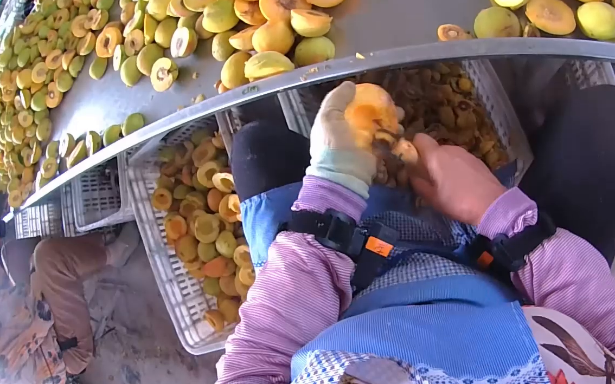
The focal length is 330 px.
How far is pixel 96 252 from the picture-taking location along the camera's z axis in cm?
101.3

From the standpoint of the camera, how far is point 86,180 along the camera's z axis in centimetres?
104.2

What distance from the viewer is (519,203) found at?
260 mm

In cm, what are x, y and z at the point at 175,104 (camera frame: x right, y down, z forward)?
(-24.1, -16.4, 55.8)

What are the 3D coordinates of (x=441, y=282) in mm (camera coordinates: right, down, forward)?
(125, 84, 287)

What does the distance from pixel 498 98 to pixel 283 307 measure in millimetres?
437

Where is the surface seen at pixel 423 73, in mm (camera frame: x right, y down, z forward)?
(224, -249, 623)

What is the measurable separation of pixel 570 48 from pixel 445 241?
0.284 meters

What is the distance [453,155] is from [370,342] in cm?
20.3

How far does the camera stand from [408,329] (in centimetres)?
19.6

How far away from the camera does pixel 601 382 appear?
0.399ft

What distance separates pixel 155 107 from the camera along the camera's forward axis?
1.894 feet

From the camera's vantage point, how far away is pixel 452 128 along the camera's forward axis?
574 millimetres

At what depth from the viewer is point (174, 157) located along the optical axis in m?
0.825

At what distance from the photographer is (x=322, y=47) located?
40.9 centimetres
